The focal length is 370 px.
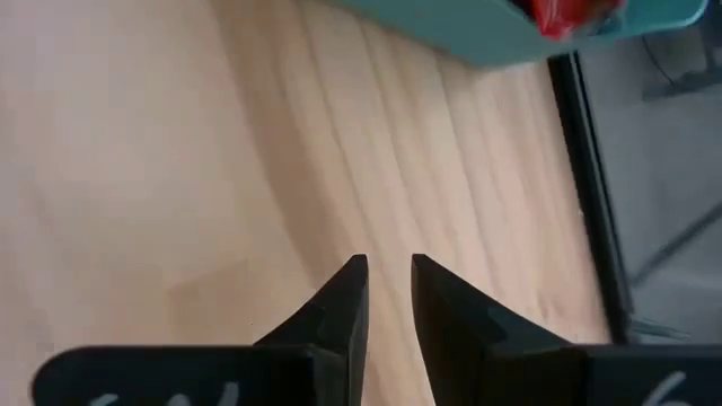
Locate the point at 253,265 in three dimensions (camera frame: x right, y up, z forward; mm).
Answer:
(-58, -34, 199)

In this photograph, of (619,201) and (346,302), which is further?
(619,201)

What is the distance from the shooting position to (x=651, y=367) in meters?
0.035

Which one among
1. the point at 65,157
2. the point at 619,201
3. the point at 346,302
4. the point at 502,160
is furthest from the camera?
the point at 619,201

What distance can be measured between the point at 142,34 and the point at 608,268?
41.8 cm

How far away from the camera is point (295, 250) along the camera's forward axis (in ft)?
0.696

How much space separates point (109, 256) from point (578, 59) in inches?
15.10

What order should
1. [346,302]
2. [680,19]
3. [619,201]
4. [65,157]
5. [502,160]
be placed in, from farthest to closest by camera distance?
1. [619,201]
2. [502,160]
3. [680,19]
4. [65,157]
5. [346,302]

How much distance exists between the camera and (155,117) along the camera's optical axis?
7.08 inches

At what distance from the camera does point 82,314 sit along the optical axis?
161mm

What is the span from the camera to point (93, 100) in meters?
0.167

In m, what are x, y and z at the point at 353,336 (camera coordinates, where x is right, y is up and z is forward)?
(-0.001, -0.026, 0.070)

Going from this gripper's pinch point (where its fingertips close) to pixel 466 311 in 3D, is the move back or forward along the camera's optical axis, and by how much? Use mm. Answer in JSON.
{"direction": "back", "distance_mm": 39}

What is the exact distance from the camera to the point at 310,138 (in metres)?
0.221

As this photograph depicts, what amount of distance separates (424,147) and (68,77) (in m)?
0.206

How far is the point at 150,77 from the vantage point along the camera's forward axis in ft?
0.590

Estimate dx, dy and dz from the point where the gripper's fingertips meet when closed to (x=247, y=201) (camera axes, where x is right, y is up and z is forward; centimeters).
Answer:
(-7.1, 2.0, 9.1)

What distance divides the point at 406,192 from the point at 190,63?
0.499ft

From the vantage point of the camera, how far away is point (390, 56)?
9.96 inches

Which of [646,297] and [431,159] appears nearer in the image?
[431,159]

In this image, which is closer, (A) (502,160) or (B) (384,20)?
(B) (384,20)

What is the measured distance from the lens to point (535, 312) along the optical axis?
0.318 meters

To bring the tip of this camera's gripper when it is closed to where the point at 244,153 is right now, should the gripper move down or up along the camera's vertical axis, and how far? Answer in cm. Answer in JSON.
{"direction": "up", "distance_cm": 4.6}

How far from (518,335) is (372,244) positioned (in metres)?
0.179

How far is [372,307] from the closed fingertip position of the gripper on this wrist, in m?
0.135

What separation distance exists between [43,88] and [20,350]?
0.111 meters

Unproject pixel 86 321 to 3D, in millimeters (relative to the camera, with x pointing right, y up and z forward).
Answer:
(-121, -53, 161)
